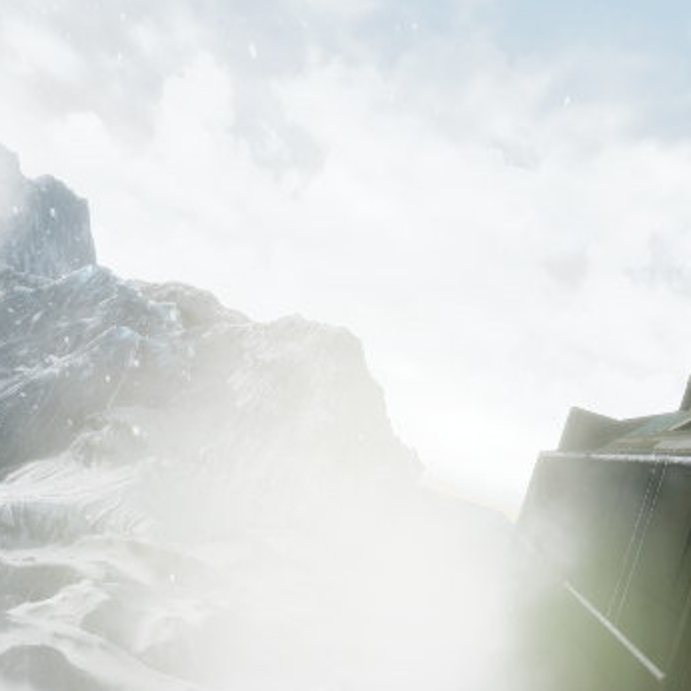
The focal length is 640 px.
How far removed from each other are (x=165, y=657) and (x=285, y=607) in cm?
246

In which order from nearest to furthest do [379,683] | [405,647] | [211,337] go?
1. [379,683]
2. [405,647]
3. [211,337]

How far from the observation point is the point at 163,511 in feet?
38.6

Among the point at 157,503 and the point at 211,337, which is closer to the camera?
the point at 157,503

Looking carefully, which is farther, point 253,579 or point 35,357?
point 35,357

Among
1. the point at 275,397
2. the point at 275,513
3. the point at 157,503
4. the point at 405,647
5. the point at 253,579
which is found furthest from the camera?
the point at 275,397

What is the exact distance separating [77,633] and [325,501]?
8.26m

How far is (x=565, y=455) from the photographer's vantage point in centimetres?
852

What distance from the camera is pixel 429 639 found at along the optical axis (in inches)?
307

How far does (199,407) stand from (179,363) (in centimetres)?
156

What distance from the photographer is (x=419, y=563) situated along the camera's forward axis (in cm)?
1298

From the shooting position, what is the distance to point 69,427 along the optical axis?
1360 cm

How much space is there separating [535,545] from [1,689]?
661 centimetres

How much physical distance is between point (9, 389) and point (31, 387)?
51cm

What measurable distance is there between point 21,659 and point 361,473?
10.2 m

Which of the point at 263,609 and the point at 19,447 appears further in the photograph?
the point at 19,447

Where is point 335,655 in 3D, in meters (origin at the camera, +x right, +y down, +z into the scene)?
(-0.11, 3.32, 6.44)

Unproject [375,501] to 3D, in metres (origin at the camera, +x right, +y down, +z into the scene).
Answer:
(0.66, 3.43, 13.53)

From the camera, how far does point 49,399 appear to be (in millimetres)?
13842

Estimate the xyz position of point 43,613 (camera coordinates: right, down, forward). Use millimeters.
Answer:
(-2722, 2452, 5758)

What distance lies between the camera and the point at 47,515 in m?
10.2

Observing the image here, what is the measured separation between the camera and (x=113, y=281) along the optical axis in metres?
18.6

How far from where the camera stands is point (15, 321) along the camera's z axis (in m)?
16.6
